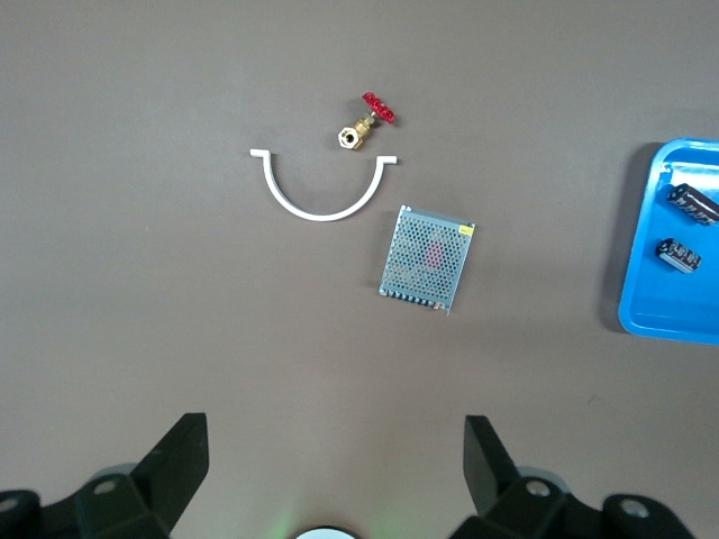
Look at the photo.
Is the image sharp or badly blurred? Fairly sharp
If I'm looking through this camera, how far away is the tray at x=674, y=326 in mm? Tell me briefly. The tray at x=674, y=326 sits about 607 mm away.
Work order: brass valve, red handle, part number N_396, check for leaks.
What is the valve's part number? N_396
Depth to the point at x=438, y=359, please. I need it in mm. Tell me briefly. Maybe 648 mm.
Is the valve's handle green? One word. No
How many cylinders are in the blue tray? Two
